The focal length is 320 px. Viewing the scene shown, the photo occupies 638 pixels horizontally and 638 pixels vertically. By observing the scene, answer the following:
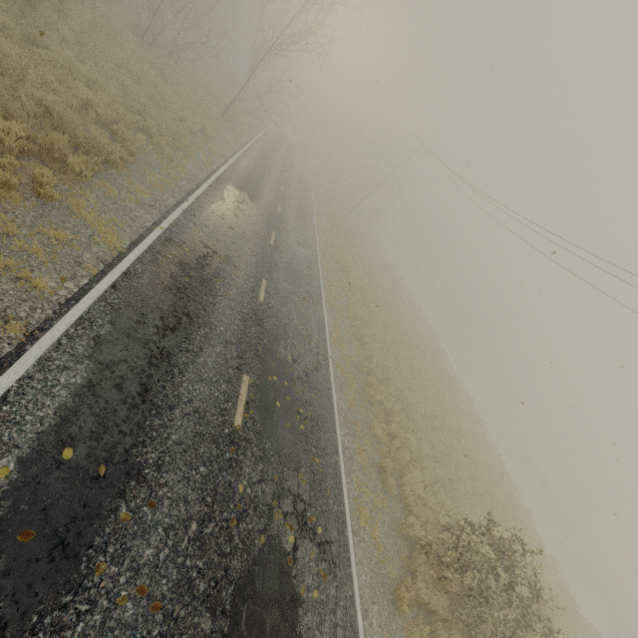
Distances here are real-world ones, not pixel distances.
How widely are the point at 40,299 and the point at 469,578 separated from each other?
37.4ft

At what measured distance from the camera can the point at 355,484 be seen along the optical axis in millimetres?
8961

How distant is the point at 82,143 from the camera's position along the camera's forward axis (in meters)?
8.81

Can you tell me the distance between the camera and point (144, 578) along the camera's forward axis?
4.09 metres

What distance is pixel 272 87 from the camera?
75.1ft

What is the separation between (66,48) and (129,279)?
1112 cm

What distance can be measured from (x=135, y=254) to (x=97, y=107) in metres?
6.88

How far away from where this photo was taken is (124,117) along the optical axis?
11.1m

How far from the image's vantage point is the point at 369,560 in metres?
7.69

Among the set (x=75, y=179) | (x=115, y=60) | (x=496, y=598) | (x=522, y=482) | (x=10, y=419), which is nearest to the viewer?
(x=10, y=419)

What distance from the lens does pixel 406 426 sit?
1373 cm

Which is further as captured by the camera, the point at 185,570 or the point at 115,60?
the point at 115,60

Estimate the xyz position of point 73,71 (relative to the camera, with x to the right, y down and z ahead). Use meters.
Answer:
(-8.17, -8.24, 10.61)

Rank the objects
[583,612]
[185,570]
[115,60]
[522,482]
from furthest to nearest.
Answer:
1. [522,482]
2. [583,612]
3. [115,60]
4. [185,570]

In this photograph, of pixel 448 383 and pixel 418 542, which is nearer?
pixel 418 542

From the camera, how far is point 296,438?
7988 mm

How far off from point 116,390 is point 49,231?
12.2ft

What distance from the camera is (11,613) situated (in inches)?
126

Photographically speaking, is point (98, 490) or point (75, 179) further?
point (75, 179)

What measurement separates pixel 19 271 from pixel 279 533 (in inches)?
261

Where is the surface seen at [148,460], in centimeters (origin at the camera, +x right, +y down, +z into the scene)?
(-269, 222, 501)
